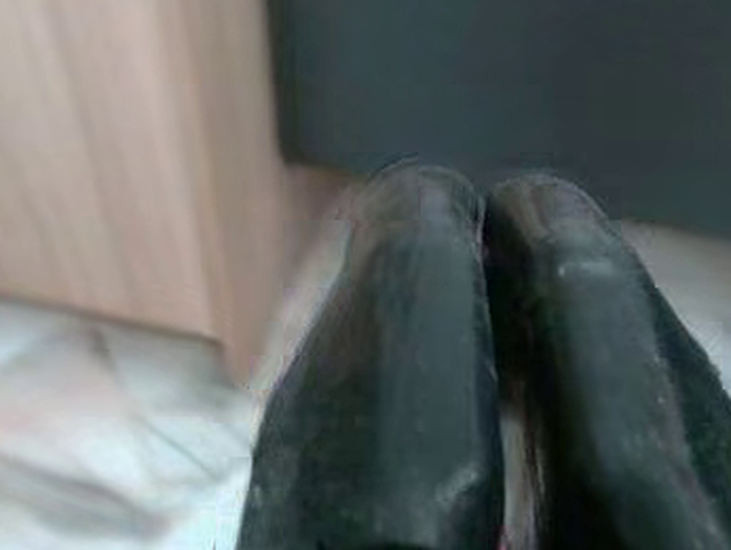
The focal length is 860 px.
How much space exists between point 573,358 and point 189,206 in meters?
0.78

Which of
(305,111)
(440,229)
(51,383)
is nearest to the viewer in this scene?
(440,229)

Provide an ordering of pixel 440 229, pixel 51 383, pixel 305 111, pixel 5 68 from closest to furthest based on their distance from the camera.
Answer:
pixel 440 229 < pixel 5 68 < pixel 305 111 < pixel 51 383

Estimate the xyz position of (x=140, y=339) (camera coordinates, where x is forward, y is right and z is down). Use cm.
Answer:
(107.7, -27.6, 7.5)

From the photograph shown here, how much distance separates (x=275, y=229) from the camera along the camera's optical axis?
3.264 ft

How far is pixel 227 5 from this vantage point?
742 mm

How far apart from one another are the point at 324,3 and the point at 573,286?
0.78 metres

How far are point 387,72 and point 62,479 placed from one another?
0.55m

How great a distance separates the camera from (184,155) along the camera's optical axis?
0.77 m

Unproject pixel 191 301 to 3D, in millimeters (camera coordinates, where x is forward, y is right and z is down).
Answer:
(923, -185, 25)

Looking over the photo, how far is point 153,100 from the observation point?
727mm

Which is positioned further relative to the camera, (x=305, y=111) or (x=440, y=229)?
(x=305, y=111)

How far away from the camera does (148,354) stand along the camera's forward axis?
106.2 centimetres

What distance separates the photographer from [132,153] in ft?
2.56

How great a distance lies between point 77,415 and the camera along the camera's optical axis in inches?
39.47

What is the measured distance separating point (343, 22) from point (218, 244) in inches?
9.89

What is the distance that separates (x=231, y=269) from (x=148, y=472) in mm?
242

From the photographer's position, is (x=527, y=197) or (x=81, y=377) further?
(x=81, y=377)

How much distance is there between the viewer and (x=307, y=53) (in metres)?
0.85

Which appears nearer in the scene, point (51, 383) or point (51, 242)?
point (51, 242)

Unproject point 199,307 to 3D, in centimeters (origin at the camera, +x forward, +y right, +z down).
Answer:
(92.8, -17.6, 3.2)

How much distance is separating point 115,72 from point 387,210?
688mm

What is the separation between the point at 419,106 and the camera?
2.844 ft
